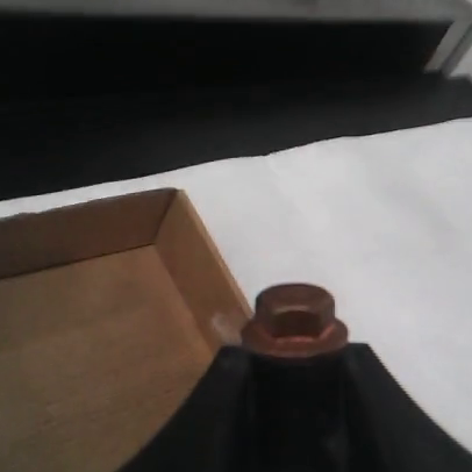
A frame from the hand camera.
<question>If the robot picked up the copper bolt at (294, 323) and set it down at the box at (68, 335), would the object move farther from the camera or closer to the camera?</question>
<answer>farther</answer>
<question>Which way along the image's horizontal axis does the box at (68, 335) need to go to meet the copper bolt? Reply with left or right.</question>
<answer>right</answer>
<question>Is the copper bolt narrow enough to grasp if the fingers open to 0.03 metres?</question>
<answer>yes</answer>
